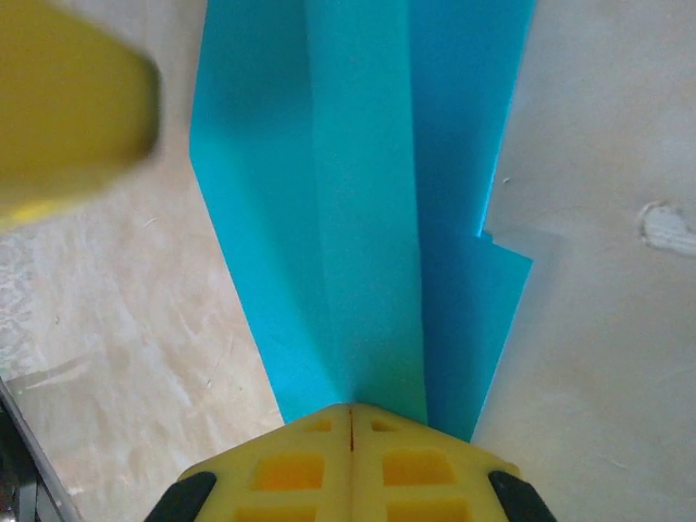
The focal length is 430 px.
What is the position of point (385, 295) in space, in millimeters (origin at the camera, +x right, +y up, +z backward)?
(8, -6, -88)

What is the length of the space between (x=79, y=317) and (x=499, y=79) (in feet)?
0.703

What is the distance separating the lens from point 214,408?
0.439ft

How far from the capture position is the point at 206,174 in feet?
0.418

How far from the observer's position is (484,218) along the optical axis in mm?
75

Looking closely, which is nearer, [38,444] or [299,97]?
[299,97]

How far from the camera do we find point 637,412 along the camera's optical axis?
0.062 m

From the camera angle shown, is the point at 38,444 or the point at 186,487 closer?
the point at 186,487

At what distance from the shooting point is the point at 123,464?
0.181 meters

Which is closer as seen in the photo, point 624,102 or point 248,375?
point 624,102

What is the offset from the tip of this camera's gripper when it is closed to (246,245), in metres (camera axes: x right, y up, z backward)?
(-0.028, 0.041, -0.023)

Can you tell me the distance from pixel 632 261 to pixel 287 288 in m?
0.072

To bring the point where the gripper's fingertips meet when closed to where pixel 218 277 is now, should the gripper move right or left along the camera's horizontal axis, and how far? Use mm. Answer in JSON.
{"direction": "left", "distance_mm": 40}

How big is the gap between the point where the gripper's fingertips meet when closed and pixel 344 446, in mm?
22

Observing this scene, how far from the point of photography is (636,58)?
0.061m

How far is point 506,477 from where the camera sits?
6.2 centimetres

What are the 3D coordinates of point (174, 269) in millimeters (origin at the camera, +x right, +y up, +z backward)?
(-59, -1, -146)

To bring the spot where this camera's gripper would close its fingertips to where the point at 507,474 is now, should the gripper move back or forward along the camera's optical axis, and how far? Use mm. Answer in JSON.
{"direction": "back", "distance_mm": 30}

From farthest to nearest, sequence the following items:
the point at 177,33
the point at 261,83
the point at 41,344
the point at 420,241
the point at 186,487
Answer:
1. the point at 41,344
2. the point at 177,33
3. the point at 261,83
4. the point at 420,241
5. the point at 186,487

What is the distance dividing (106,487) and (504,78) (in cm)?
22.8

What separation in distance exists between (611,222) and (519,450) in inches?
1.62

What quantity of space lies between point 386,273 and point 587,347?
0.038m

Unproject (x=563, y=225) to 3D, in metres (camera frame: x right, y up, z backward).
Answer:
(0.034, 0.006, -0.068)

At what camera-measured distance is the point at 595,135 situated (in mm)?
64

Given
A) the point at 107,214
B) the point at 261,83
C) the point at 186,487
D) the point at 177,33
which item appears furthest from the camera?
the point at 107,214

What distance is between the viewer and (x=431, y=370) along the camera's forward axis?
0.083m

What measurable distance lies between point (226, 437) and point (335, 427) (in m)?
0.066
